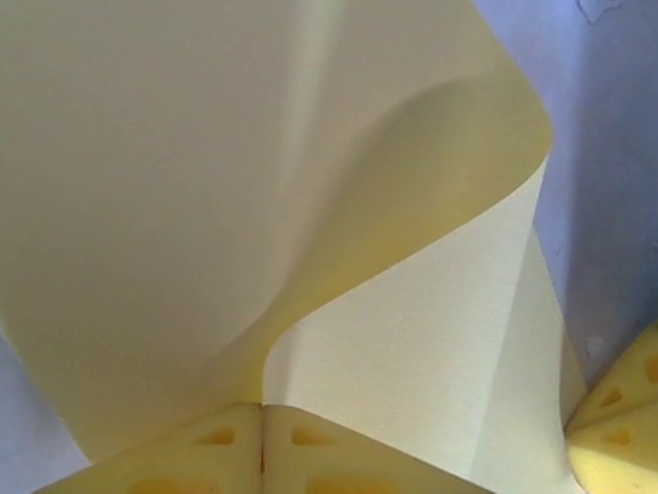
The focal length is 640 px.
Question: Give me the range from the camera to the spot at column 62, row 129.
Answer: About 0.079 metres

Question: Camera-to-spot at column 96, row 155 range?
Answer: About 0.083 metres

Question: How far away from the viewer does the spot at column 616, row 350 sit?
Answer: About 0.168 metres

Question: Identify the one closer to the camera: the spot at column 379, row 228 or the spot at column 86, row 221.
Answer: The spot at column 86, row 221

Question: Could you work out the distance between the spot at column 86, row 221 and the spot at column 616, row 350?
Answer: About 0.137 metres

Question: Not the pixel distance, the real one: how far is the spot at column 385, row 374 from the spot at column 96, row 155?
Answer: About 0.066 metres

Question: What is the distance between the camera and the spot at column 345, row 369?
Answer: About 0.114 metres

